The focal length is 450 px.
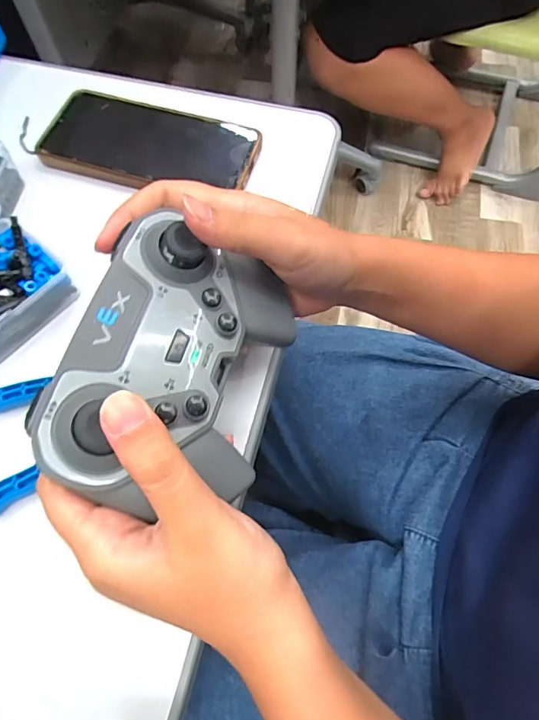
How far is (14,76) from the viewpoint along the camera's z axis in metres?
0.371

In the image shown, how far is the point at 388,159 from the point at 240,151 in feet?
3.056

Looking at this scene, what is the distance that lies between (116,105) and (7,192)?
0.356 feet

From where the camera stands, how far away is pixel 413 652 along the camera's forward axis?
33.3cm

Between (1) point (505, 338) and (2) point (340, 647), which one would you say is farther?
(2) point (340, 647)

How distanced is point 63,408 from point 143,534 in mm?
60

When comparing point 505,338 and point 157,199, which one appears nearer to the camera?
point 157,199

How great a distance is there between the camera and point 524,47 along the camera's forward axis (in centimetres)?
85.3

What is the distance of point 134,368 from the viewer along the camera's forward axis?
195 millimetres

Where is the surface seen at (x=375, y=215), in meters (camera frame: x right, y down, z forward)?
(0.264, -0.360, 1.115)

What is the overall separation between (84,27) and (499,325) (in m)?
1.572

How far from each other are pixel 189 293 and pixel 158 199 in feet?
0.185

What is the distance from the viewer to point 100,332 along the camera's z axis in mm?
193

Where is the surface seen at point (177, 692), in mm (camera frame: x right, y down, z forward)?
(-44, 157, 215)

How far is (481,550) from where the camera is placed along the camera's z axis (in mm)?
294

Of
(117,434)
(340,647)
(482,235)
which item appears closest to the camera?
(117,434)

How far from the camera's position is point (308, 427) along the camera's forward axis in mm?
463

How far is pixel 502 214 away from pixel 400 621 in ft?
3.306

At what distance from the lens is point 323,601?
0.372 meters

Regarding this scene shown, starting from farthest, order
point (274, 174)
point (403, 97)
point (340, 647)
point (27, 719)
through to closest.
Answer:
point (403, 97) > point (274, 174) > point (340, 647) > point (27, 719)

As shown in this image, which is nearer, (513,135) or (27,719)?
(27,719)

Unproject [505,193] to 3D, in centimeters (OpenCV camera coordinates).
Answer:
(57.2, -40.2, 108.4)

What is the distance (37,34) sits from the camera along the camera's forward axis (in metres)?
0.823
